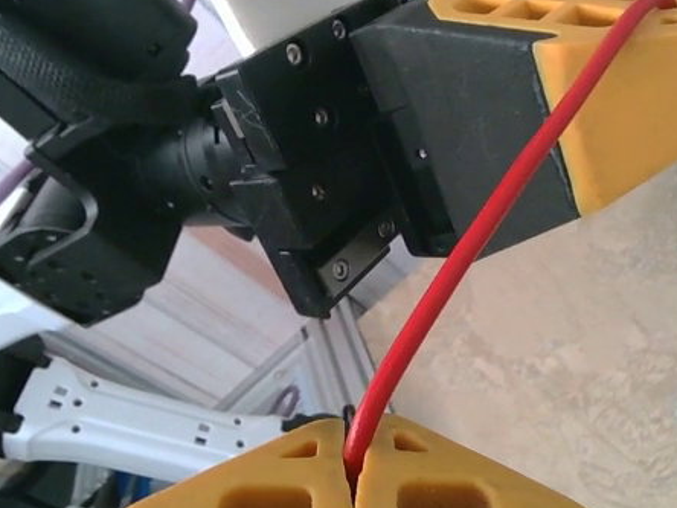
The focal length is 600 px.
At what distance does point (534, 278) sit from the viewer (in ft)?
1.967

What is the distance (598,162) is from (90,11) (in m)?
0.149

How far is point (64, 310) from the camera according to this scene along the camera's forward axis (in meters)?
0.270

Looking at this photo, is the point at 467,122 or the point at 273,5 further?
the point at 273,5

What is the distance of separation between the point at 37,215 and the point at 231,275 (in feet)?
1.719

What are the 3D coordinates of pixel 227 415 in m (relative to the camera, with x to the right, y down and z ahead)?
(-0.086, 0.125, 0.474)

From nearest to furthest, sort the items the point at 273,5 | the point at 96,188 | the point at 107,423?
the point at 273,5 → the point at 96,188 → the point at 107,423

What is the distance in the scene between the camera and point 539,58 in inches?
4.15

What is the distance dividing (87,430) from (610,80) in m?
0.424

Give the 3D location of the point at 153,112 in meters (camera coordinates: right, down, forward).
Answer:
(-0.060, -0.046, 0.193)

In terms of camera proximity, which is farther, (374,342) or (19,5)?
(374,342)

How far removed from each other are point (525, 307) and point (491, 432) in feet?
0.416

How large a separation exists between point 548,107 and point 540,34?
1.4cm

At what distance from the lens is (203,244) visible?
28.84 inches

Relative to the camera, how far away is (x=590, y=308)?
0.536 metres

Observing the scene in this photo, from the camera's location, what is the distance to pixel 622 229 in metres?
0.559

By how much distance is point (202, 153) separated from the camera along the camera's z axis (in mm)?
197

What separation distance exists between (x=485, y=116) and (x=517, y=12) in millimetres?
24

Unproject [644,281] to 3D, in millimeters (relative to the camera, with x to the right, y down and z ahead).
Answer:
(265, 24, 513)

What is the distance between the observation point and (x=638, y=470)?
434 millimetres

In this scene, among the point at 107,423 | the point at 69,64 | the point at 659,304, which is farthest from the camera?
the point at 659,304

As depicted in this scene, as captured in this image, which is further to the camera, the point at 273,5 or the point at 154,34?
the point at 154,34

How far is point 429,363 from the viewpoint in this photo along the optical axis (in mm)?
636
